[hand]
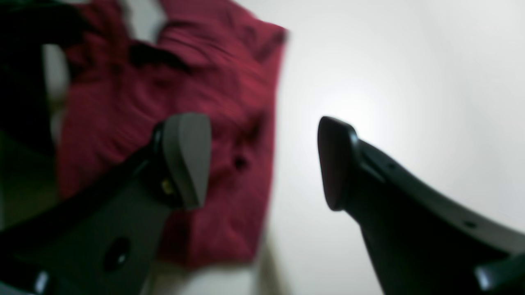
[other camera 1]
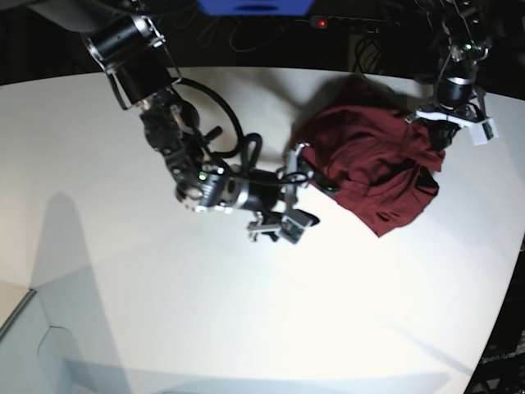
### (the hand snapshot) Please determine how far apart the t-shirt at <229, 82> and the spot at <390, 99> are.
I get 151 mm.

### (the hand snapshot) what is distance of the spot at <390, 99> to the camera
About 206 mm from the camera.

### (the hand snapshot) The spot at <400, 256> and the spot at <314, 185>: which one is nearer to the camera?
Should be the spot at <400, 256>.

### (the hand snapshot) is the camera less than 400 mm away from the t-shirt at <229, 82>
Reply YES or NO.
YES.

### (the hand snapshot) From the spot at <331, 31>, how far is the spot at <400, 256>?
Close to 243 mm.

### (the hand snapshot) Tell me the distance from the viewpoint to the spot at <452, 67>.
Looks like 210 mm.

